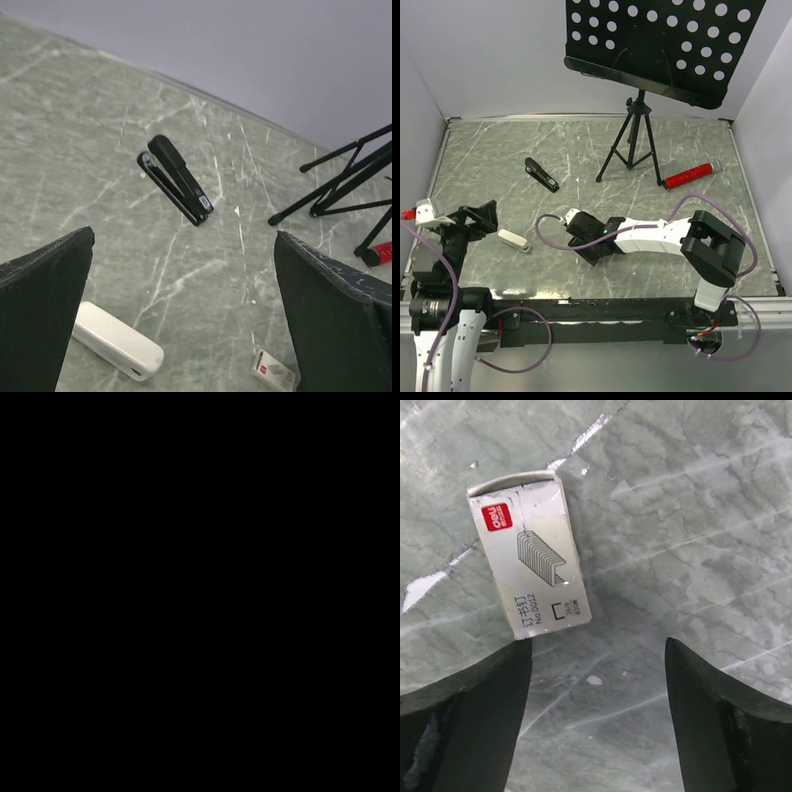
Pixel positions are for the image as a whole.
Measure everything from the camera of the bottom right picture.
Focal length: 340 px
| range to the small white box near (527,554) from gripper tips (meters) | 0.052 |
